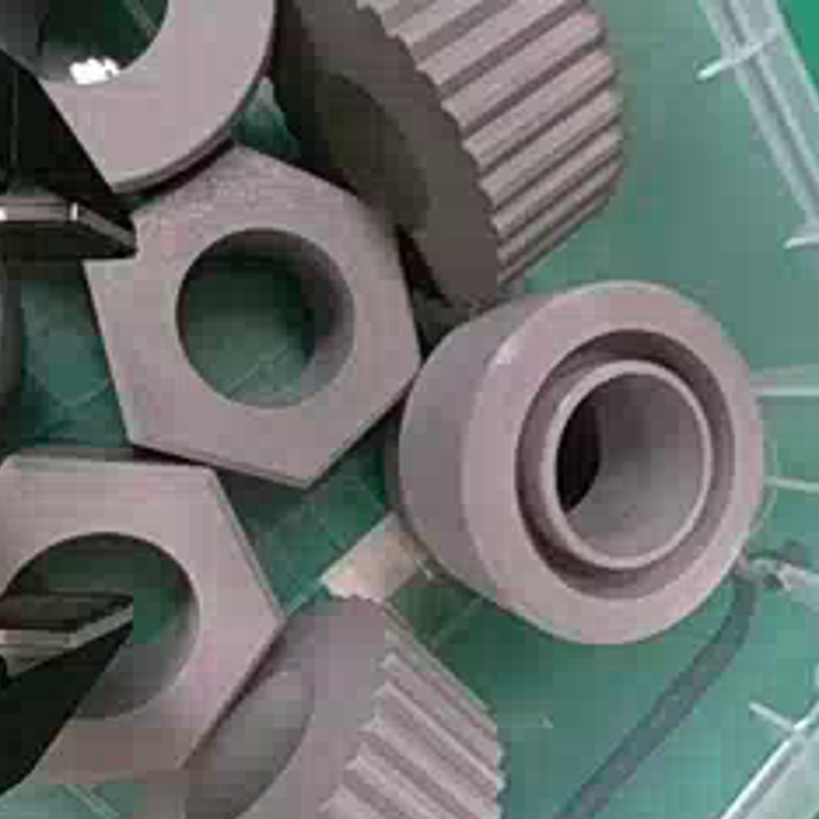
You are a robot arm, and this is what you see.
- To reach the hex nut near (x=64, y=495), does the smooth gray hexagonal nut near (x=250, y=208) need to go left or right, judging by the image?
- Left.
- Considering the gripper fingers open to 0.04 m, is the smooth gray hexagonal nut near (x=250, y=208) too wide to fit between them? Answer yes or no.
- Yes.
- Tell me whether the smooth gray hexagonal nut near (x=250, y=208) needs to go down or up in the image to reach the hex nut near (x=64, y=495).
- Down.
